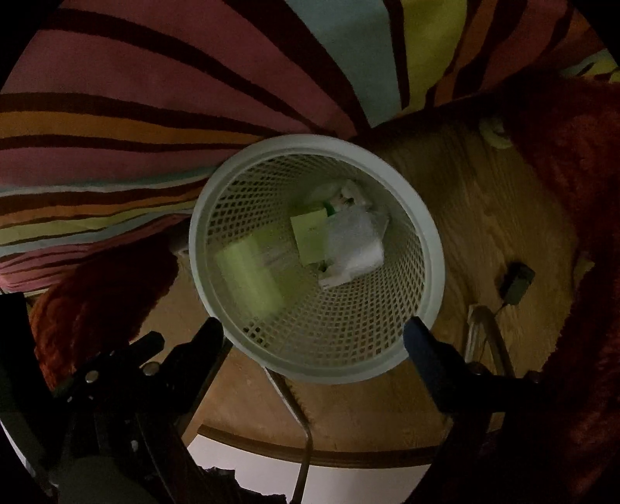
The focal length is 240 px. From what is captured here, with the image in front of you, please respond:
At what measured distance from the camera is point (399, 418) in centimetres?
54.3

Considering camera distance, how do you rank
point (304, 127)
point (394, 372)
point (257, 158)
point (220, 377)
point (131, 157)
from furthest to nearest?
point (220, 377)
point (394, 372)
point (257, 158)
point (304, 127)
point (131, 157)

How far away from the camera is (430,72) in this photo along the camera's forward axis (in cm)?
10.2

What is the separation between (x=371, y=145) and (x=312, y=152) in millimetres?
232

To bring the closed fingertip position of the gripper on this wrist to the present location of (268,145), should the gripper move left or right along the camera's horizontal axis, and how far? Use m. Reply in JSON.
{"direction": "left", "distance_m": 0.037}

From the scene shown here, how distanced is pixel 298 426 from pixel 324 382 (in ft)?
2.118

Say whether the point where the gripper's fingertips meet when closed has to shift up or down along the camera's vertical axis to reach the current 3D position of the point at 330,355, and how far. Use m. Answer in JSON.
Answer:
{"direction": "down", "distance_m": 0.085}

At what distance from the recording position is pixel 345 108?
0.139 metres

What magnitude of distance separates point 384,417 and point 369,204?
1.977 feet

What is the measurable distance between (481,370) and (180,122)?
0.174 metres

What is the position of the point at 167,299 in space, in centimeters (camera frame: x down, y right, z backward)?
(14.7, -47.6, -65.9)

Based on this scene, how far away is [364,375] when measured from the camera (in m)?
0.224

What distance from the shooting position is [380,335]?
0.251 metres

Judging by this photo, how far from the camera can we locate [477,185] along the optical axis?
322 millimetres

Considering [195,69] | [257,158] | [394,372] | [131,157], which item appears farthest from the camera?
[394,372]

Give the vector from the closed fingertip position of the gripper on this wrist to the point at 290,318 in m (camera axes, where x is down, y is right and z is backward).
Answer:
(0.052, -0.034, -0.193)

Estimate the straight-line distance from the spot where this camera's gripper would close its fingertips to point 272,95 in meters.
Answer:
0.124

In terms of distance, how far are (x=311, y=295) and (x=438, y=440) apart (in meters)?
0.726

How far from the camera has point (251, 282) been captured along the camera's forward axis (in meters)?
0.312

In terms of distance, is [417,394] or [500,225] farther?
[417,394]

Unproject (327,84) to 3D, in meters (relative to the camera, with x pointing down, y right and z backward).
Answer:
(-0.092, 0.007, -0.105)

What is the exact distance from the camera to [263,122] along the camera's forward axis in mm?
131

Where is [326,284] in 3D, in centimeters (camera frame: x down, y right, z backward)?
(4.8, 1.9, -38.2)

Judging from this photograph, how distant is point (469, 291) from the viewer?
0.381 m

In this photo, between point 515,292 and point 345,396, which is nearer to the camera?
point 515,292

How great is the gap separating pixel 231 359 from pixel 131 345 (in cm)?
58.2
